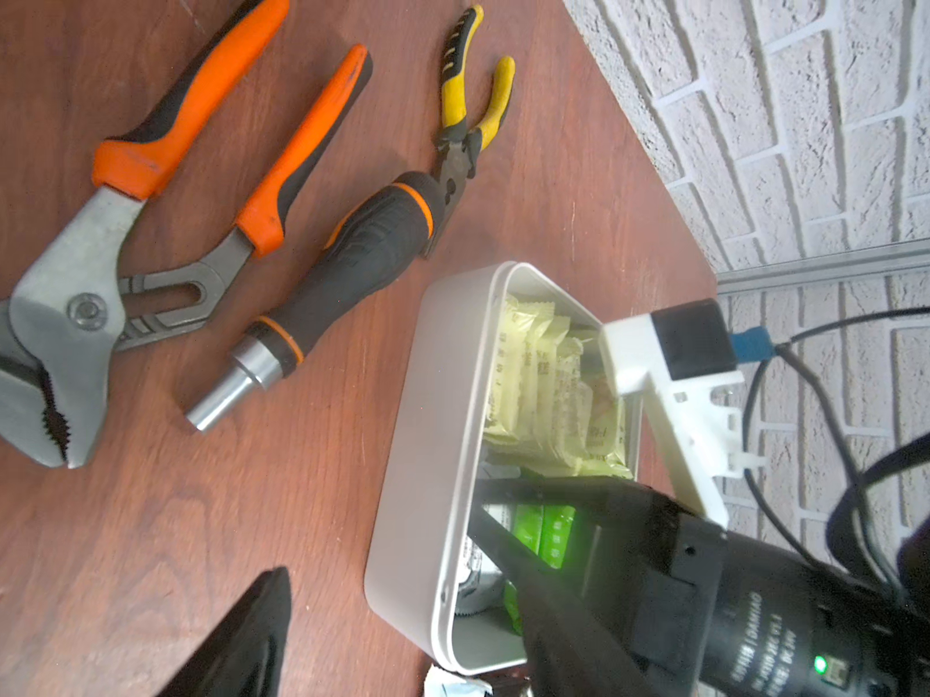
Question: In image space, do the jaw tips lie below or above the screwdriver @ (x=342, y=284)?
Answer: below

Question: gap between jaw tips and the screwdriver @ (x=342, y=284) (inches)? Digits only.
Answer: 4.3

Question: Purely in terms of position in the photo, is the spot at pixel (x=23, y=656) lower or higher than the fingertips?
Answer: lower

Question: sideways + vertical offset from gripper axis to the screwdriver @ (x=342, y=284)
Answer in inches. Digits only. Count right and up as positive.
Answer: -1.1, 1.5

